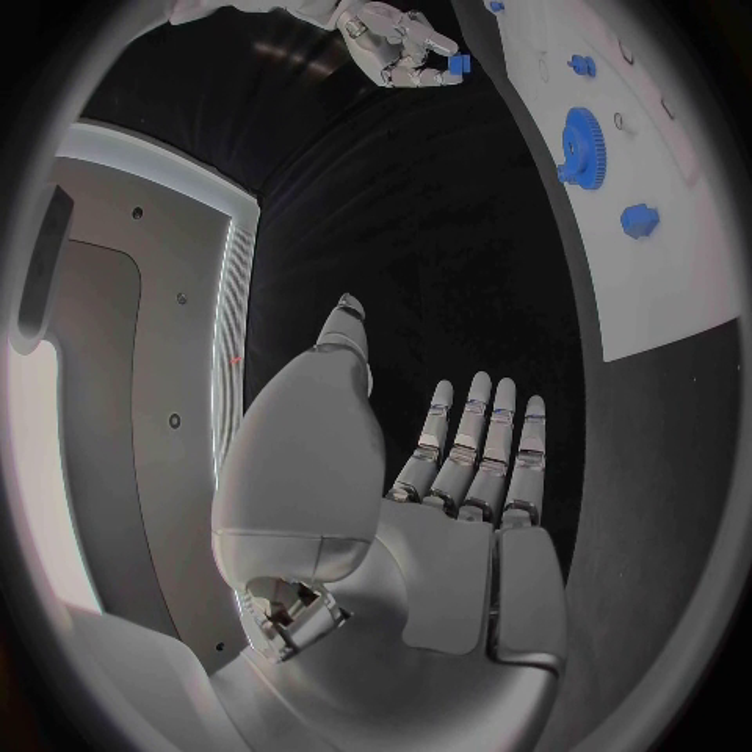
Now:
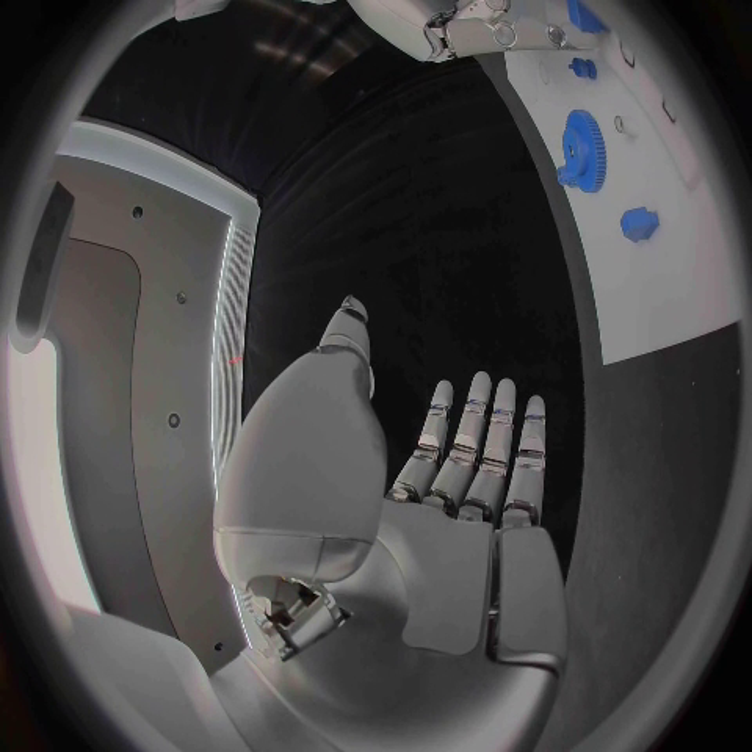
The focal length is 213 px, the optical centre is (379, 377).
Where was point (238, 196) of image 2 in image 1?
[238, 196]
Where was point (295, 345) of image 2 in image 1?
[295, 345]
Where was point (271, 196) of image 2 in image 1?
[271, 196]
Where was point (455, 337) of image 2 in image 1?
[454, 336]
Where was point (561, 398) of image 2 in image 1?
[562, 397]
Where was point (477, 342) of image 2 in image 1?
[477, 341]
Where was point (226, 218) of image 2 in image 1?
[226, 218]
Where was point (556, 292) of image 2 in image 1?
[557, 290]
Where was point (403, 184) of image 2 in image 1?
[402, 182]
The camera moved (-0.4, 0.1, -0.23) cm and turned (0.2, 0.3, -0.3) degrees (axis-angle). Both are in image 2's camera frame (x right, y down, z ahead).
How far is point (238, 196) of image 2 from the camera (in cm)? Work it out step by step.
Same point in image 1: (238, 196)
Lens distortion: too large to triangulate
Estimated depth ≈ 125.7 cm
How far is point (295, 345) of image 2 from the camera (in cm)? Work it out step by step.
Same point in image 1: (295, 345)
Lens distortion: small
Without the rotation = (295, 345) rotated by (-0.2, -0.3, 0.3) degrees = (294, 345)
Shift in x = 294 - 295 = -1 px, too small to triangulate
Estimated depth ≈ 96.0 cm
